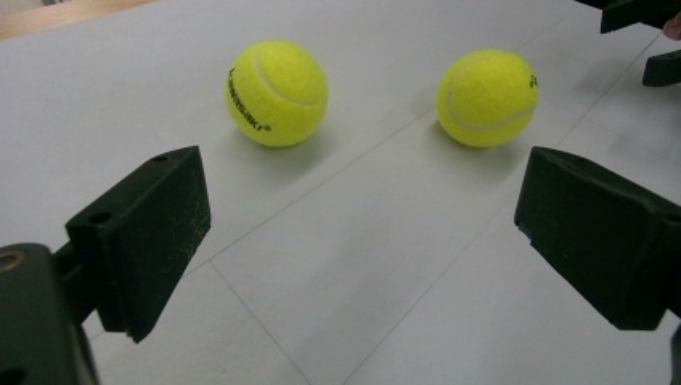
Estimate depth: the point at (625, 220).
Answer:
about 6.4 cm
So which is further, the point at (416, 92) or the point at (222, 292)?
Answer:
the point at (416, 92)
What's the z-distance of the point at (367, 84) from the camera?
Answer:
about 29.5 cm
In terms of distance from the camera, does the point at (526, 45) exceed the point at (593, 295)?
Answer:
yes
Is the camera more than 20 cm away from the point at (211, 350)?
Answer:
no
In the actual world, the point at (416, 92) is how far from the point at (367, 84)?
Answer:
about 4.3 cm
